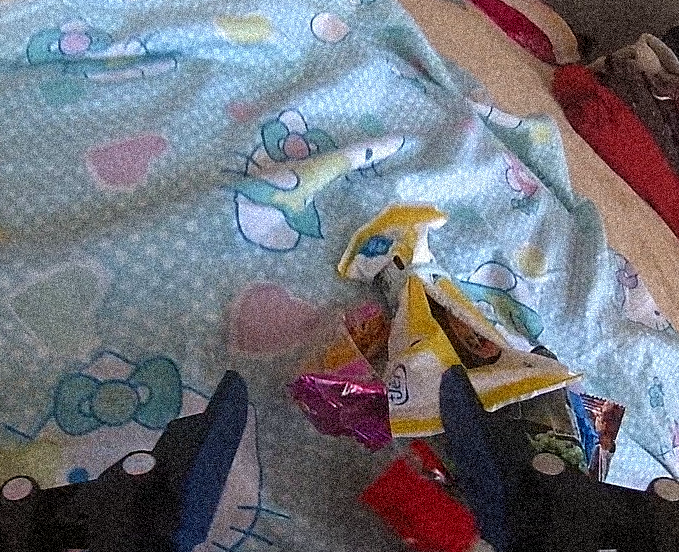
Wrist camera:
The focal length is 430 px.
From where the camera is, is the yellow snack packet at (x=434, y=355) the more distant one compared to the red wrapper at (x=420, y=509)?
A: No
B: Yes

B: Yes

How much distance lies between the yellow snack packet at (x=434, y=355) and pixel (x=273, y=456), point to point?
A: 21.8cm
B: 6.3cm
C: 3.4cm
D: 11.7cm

B: 6.3cm

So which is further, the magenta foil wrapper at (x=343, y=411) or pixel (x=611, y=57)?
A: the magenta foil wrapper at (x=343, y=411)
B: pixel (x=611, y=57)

B: pixel (x=611, y=57)

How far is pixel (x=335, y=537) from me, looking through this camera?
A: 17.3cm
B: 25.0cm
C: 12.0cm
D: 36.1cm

C: 12.0cm

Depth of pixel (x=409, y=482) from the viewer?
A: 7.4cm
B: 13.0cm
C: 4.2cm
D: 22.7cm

B: 13.0cm

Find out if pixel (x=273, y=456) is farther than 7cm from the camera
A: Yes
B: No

A: Yes

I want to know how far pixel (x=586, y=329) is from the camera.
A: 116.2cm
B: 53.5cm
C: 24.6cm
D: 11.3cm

C: 24.6cm

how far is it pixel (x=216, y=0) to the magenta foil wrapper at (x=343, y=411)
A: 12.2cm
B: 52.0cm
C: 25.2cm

C: 25.2cm

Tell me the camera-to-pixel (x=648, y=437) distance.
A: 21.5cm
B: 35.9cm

A: 21.5cm

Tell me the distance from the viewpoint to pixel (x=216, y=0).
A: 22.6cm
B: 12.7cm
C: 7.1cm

A: 22.6cm

